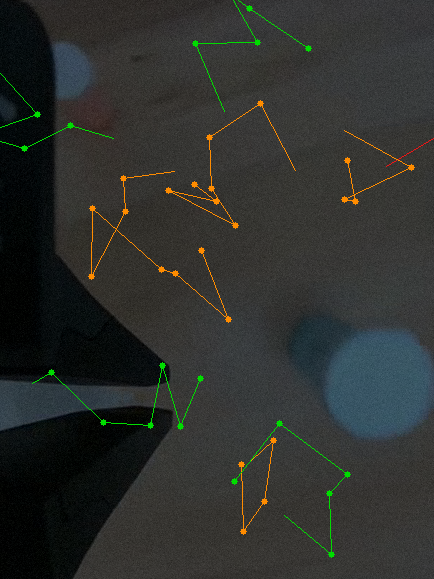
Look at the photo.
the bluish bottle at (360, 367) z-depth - 107 millimeters
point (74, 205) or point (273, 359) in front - point (273, 359)
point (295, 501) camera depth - 169 millimeters
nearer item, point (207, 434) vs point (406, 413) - point (406, 413)
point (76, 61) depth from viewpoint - 245 millimeters
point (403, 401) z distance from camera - 106 millimeters
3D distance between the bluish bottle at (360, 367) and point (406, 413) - 16 millimeters
